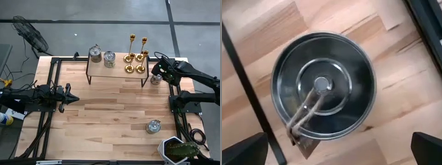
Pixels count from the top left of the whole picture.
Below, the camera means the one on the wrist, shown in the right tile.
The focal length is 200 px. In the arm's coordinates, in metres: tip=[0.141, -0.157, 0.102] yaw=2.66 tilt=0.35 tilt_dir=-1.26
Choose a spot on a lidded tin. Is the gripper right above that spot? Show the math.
Lidded tin: at (322, 86)
Going straight down, the gripper lands at: (351, 126)
Gap right in the image ≈ -0.021 m
Gap up in the image ≈ 0.029 m
Image right, in the arm's axes = (cos(yaw), sin(yaw)) = (cos(2.66), sin(2.66)) = (-0.886, 0.463)
Image up, in the arm's axes = (-sin(yaw), cos(yaw)) = (-0.463, -0.886)
Move = gap right · image right + gap up · image up = -0.021 · (-0.886, 0.463) + 0.029 · (-0.463, -0.886) = (0.005, -0.035) m
Goal = tip + move = (0.141, -0.157) + (0.005, -0.035) = (0.146, -0.192) m
Distance to move = √(0.005² + (-0.035)²) = 0.035 m
Lined up (within 0.02 m)? 0.035 ≥ 0.02, so no
